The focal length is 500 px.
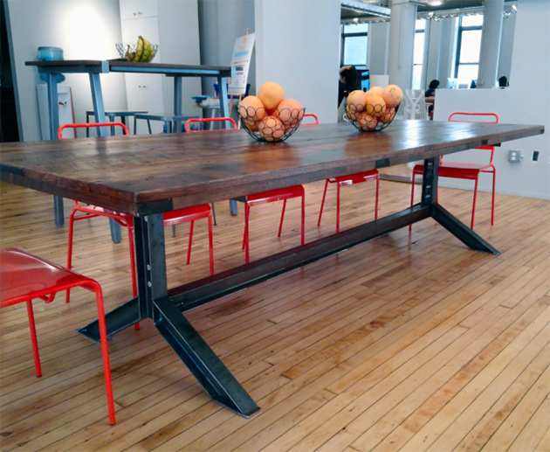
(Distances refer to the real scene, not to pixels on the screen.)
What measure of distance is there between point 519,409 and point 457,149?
3.65ft

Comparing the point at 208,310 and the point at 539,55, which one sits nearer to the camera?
the point at 208,310

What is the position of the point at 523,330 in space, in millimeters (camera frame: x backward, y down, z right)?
(-2096, 431, 1031)

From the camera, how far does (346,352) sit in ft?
6.25

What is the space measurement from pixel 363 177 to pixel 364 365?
5.04ft

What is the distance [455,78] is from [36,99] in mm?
12998

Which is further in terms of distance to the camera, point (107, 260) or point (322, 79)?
point (322, 79)

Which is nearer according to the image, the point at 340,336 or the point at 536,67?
the point at 340,336

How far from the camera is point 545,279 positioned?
267cm

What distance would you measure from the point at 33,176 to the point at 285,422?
38.6 inches

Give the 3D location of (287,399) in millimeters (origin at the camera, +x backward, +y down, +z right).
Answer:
(-1611, 554, 40)

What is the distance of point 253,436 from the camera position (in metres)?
1.43

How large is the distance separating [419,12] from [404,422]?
15.2 metres

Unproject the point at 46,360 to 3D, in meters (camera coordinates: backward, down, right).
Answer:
(-1.85, 0.49, -0.84)

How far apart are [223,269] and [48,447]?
1.47 meters

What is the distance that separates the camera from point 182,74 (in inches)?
152

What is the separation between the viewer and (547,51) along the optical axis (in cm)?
436

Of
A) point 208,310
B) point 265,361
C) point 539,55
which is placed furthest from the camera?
point 539,55

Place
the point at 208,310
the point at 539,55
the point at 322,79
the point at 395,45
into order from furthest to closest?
the point at 395,45
the point at 322,79
the point at 539,55
the point at 208,310

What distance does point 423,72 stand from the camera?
15883 mm

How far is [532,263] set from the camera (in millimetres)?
2914

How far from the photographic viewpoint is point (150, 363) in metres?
1.83

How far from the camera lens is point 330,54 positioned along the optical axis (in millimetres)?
6156
